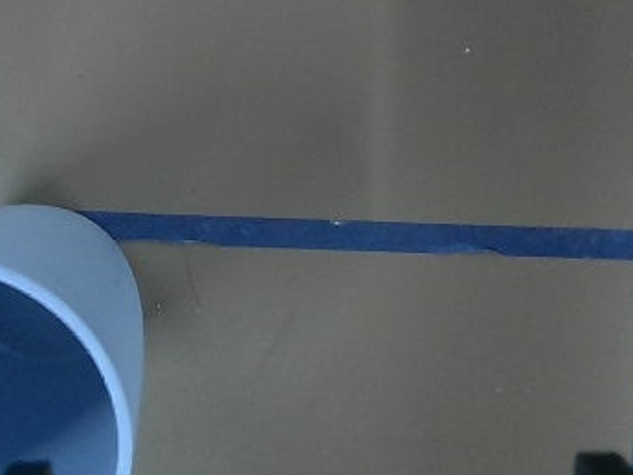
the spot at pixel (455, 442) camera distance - 11 in
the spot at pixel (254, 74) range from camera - 10 in
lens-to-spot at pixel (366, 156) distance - 10 in
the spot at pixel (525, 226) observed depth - 11 in
